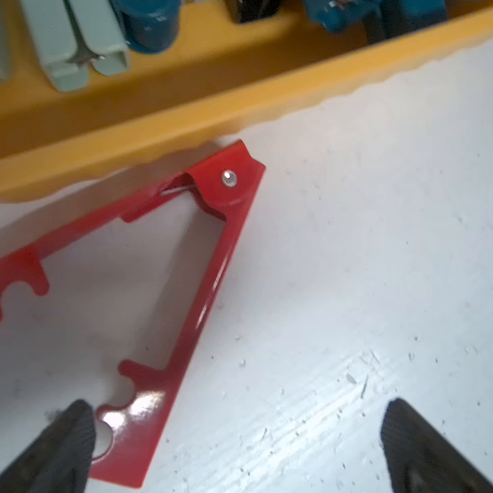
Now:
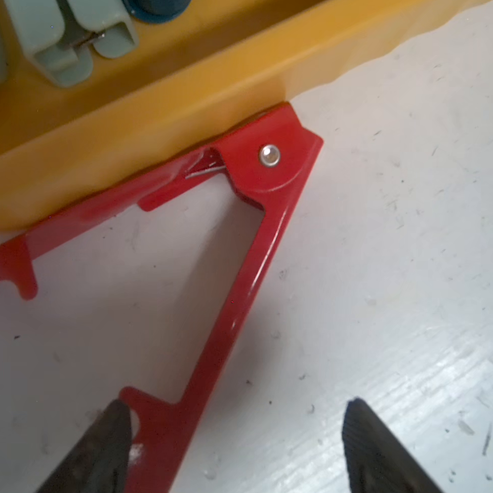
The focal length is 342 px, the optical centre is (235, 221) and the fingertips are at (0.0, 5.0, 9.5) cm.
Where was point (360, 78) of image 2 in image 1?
[295, 121]
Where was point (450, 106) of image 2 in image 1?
[355, 148]
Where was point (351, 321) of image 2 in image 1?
[277, 298]
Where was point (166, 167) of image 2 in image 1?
[148, 181]
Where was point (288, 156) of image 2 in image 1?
[242, 179]
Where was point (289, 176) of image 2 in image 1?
[243, 194]
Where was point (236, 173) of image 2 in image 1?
[204, 190]
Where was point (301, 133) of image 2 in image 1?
[251, 163]
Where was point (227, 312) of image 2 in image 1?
[199, 298]
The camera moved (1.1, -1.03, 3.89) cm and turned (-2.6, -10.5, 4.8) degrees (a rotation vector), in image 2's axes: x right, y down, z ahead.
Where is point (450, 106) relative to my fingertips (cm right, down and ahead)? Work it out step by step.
Match in image 1: (355, 148)
Lens distortion: small
Corrected for the turn = (355, 148) rotated by (2.6, 10.5, -4.8) degrees = (425, 111)
Disparity in x = 425 − 450 = -25 px
Pixels from centre = 425 − 235 = 190 px
Depth = (focal length × move right − pixels from centre × move ahead) ÷ disparity = (342 × 1.1 − 190 × 3.89) ÷ (-25) = (376.2 − 739.1) ÷ (-25) = -362.9 ÷ (-25) = 14.5 cm
Right of the camera ≈ 9.1 cm
Down from the camera ≈ -4.6 cm
Offset = (right, down, depth) − fingertips = (9.1, -4.6, 14.5) − (0.0, 5.0, 9.5) = (9.1, -9.6, 5.0) cm
Is that point where the fingertips would close? no
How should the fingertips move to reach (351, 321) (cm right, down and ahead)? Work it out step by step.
Match in image 1: (277, 298)
Lens distortion: small
Corrected for the turn = (277, 298) rotated by (2.6, 10.5, -4.8) degrees = (348, 278)
Disparity in y = 278 − 321 = -43 px
Pixels from centre = 278 − 221 = 57 px
Depth = (focal length × move down − pixels from centre × move ahead) ÷ disparity = (342 × (-1.03) − 57 × 3.89) ÷ (-43) = (-352.26 − 221.73) ÷ (-43) = -573.99 ÷ (-43) = 13.3 cm
Right of the camera ≈ 4.5 cm
Down from the camera ≈ 3.6 cm
Offset = (right, down, depth) − fingertips = (4.5, 3.6, 13.3) − (0.0, 5.0, 9.5) = (4.5, -1.4, 3.8) cm
Is that point where the fingertips would close? no
